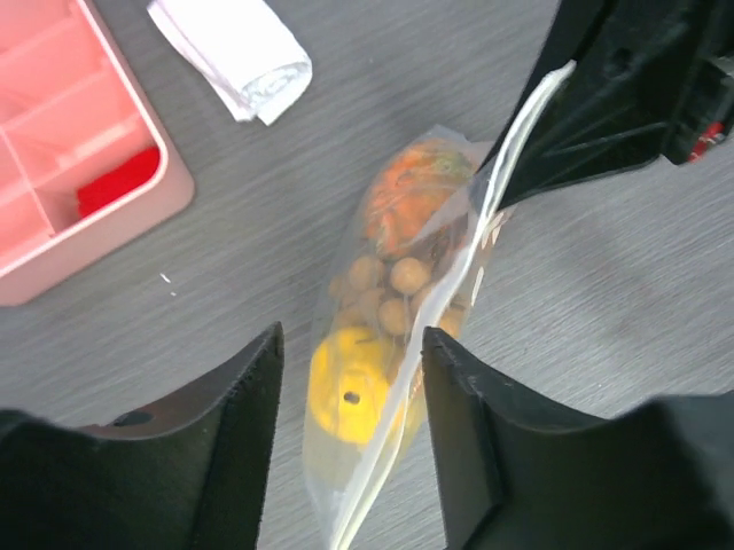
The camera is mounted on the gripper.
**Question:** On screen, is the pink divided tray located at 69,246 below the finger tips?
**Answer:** No.

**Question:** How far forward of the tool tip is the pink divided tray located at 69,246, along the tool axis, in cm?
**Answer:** 17.6 centimeters along the approach axis.

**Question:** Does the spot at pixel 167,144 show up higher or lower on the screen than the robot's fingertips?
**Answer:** In the frame, the spot at pixel 167,144 appears higher than the robot's fingertips.

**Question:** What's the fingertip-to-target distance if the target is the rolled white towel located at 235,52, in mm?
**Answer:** 343 millimeters from the fingertips.

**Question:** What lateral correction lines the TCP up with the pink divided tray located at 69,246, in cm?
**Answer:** 24.2 centimeters left to line up with the pink divided tray located at 69,246.

